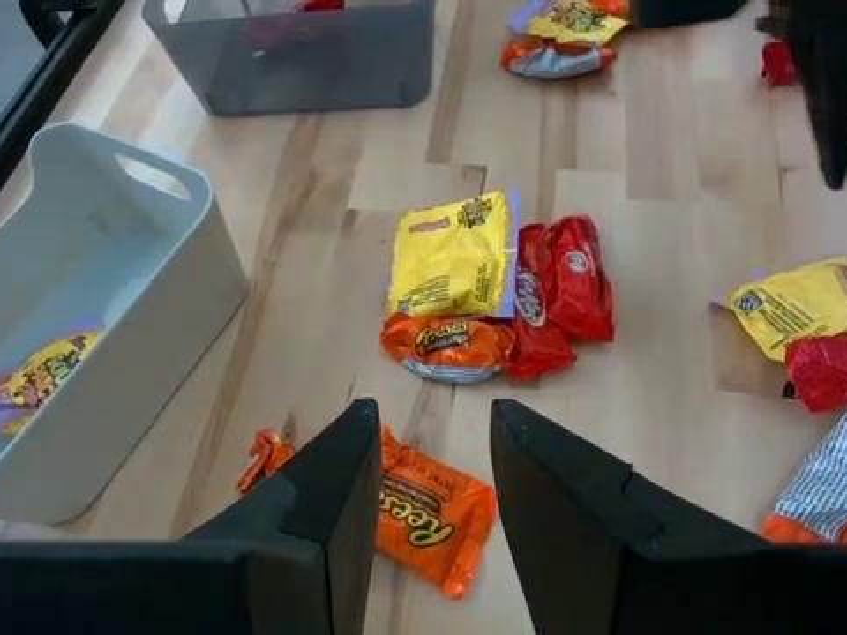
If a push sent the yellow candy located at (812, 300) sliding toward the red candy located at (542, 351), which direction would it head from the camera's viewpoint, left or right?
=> left
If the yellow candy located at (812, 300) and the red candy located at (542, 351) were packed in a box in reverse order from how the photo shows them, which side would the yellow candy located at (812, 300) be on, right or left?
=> left
